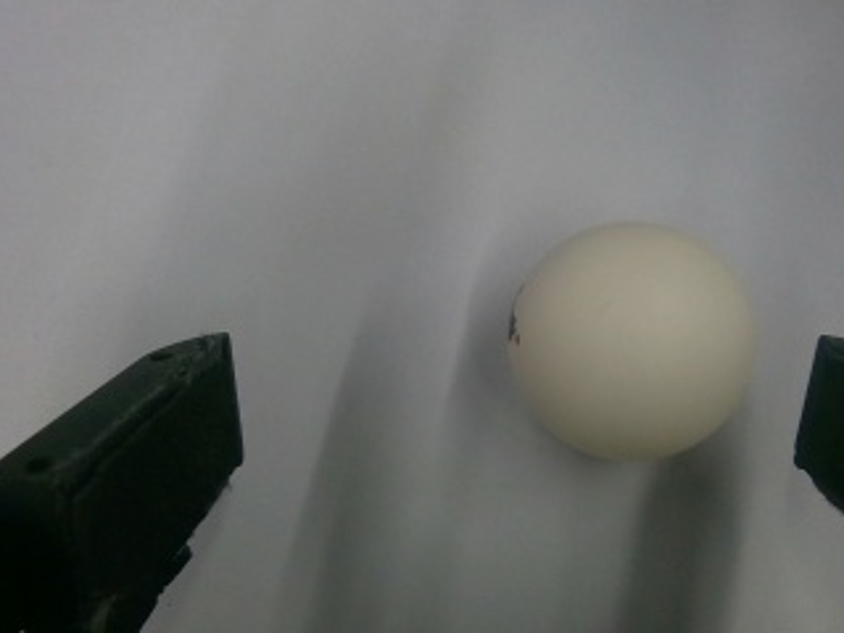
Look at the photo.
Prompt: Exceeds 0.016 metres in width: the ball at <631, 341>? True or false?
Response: True.

